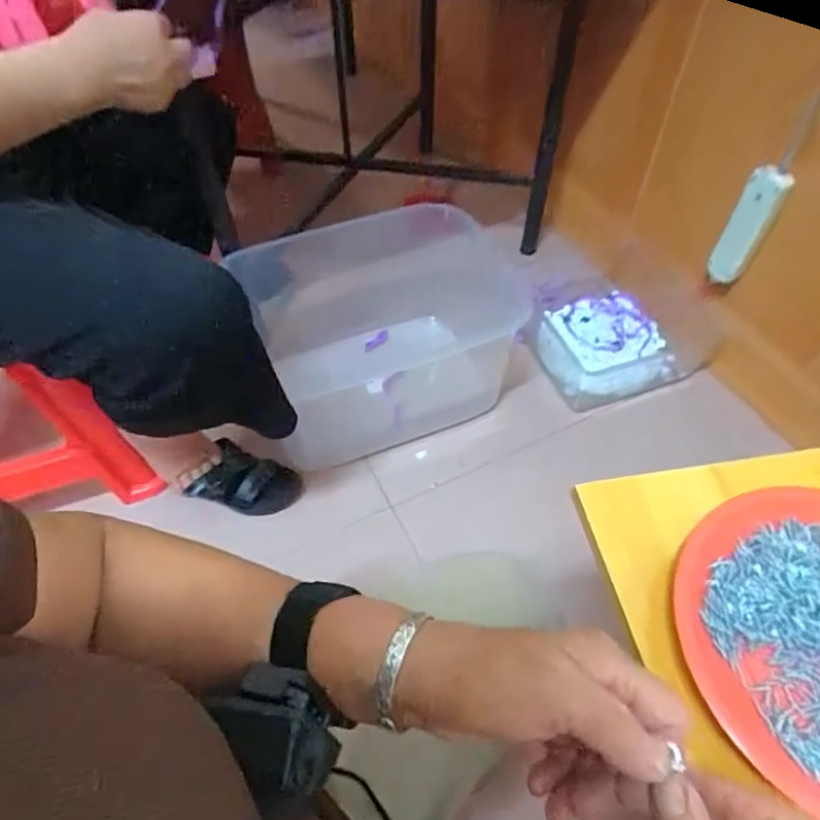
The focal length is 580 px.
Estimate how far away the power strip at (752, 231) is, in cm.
92.8
